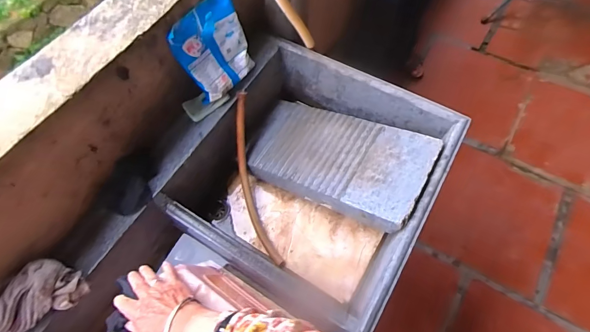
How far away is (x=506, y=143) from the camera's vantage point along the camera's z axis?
1.689 meters

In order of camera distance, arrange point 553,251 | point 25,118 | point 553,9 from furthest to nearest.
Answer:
point 553,9, point 553,251, point 25,118

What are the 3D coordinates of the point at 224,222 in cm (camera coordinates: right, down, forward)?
(-17.8, 14.1, 88.2)

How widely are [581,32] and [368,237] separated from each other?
7.198 feet

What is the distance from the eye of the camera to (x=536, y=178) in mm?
1593

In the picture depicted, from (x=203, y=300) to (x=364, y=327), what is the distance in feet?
0.908

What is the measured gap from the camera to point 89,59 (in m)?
0.588

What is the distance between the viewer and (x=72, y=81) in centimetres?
56.8

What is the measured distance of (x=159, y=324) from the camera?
48.6 centimetres

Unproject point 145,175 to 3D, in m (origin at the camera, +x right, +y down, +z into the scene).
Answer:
(-0.318, 0.020, 0.738)

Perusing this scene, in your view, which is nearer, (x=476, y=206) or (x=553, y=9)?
(x=476, y=206)

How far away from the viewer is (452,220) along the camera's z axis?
5.160ft

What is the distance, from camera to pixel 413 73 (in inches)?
70.63

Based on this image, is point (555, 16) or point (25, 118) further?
point (555, 16)

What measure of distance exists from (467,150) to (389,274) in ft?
3.970

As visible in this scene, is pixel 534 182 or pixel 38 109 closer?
pixel 38 109

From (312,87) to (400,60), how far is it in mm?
830

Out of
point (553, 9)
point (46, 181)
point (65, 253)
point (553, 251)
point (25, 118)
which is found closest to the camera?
point (25, 118)

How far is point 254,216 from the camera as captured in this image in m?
0.837

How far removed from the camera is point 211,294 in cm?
57.3

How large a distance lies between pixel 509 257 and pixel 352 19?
120.2 centimetres

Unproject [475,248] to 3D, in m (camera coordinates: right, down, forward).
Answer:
(0.791, 0.361, 1.526)

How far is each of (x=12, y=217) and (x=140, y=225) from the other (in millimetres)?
215
